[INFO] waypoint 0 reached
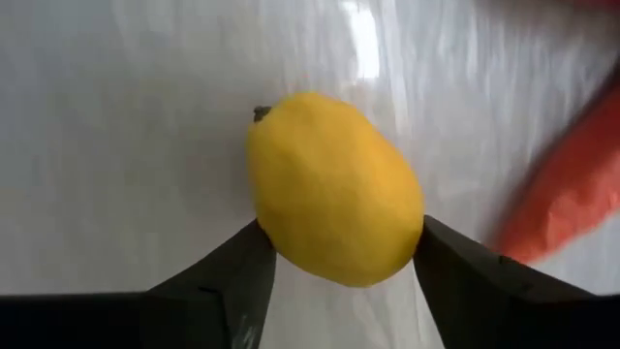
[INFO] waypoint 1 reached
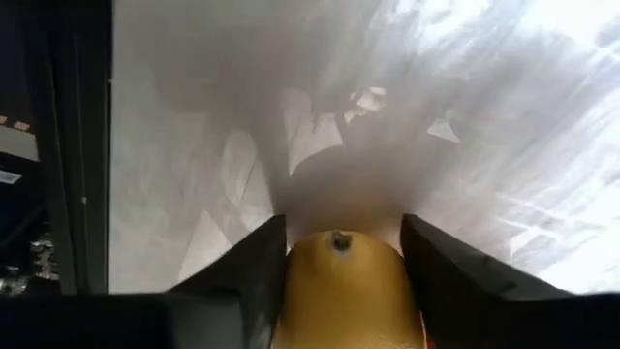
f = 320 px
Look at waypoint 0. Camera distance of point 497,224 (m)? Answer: 0.144
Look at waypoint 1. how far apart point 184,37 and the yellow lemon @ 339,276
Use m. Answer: 0.069
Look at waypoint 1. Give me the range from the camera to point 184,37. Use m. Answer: 0.072
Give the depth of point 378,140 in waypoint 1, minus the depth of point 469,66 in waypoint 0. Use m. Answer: -0.036
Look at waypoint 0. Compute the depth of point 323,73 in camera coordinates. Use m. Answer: 0.124
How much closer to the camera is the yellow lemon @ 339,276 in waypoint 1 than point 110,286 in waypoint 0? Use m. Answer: 0.057
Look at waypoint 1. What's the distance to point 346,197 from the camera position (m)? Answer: 0.104
